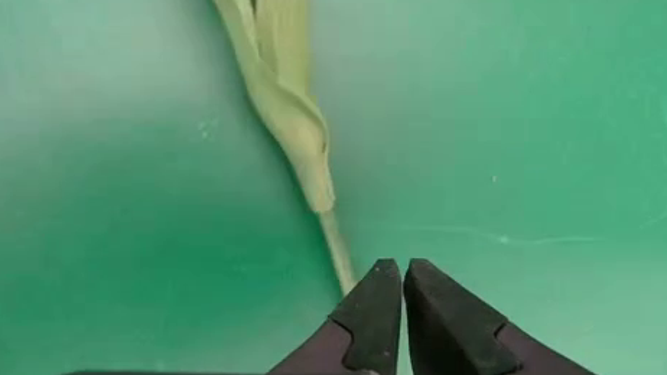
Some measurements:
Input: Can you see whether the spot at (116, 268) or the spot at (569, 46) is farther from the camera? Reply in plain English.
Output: The spot at (569, 46) is the farther one.
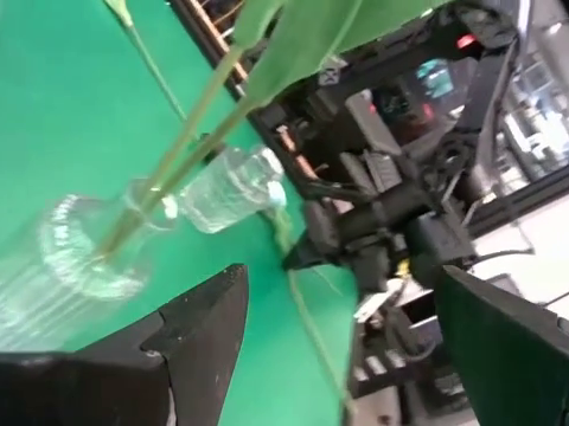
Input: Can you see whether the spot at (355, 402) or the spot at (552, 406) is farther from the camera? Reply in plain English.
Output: The spot at (355, 402) is the farther one.
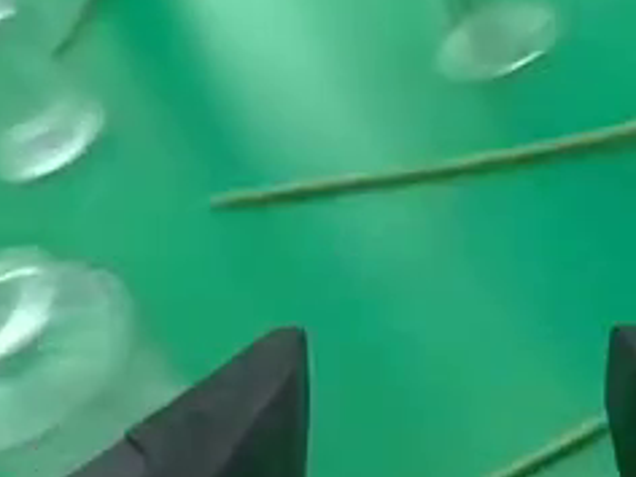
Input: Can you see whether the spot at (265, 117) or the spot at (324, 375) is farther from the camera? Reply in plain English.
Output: The spot at (265, 117) is the farther one.
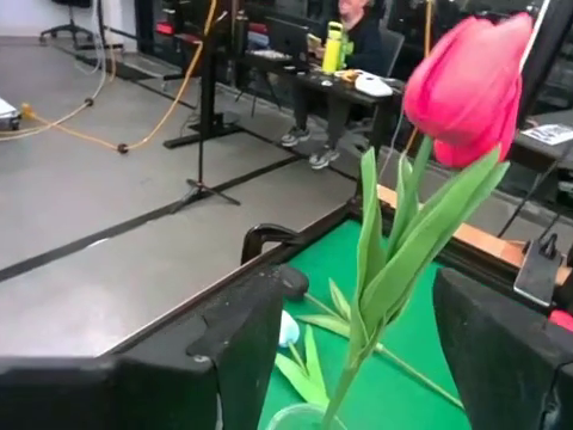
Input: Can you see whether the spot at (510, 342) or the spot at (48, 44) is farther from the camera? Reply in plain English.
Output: The spot at (48, 44) is the farther one.
